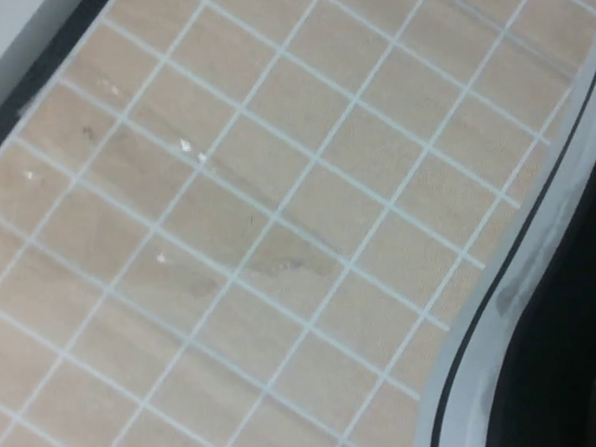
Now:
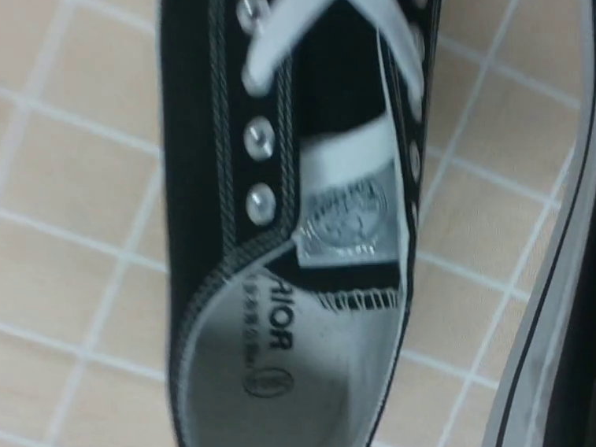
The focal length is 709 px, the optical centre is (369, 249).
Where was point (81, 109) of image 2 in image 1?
[380, 277]
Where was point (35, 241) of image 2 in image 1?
[331, 356]
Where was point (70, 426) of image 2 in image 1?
out of view
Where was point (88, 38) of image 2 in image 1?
[394, 235]
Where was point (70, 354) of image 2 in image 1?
[333, 438]
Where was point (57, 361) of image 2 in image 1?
[324, 441]
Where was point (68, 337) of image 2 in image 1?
[335, 425]
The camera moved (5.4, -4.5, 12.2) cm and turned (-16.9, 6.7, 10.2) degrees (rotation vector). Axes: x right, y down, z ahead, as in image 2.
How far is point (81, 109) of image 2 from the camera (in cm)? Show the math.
In image 1: (380, 277)
Lens distortion: small
With the camera's turn undone = (380, 277) rotated by (16.9, -6.7, -10.2) degrees = (281, 69)
Parallax in x = 281 - 81 = 200 px
Pixels from centre = 281 - 369 = -88 px
Depth = (focal length * move right - pixels from centre * move ahead) / parallax = (709 * 5.4 - (-88) * 12.2) / 200 = (3828.6 - (-1073.6)) / 200 = 4902.2 / 200 = 24.5 cm
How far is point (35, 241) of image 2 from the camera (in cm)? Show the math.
In image 1: (331, 356)
Lens distortion: small
With the camera's turn undone = (331, 356) rotated by (16.9, -6.7, -10.2) degrees = (248, 159)
Parallax in x = 248 - 35 = 213 px
Pixels from centre = 248 - 369 = -121 px
Depth = (focal length * move right - pixels from centre * move ahead) / parallax = (709 * 5.4 - (-121) * 12.2) / 213 = (3828.6 - (-1476.2)) / 213 = 5304.8 / 213 = 24.9 cm
